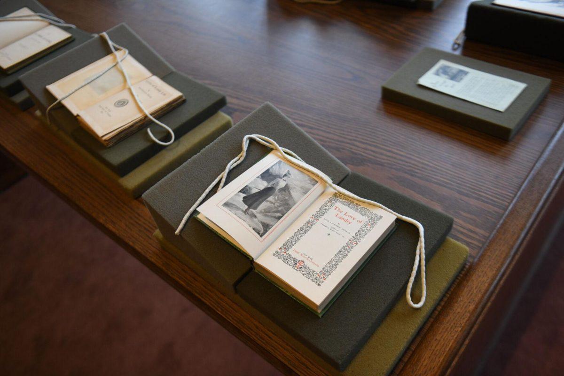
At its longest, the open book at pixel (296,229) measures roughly 23.2 cm.
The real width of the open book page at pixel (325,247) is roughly 11.0 cm.
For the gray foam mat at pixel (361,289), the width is 26.0 cm.
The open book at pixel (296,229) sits 102.1 cm from the camera.
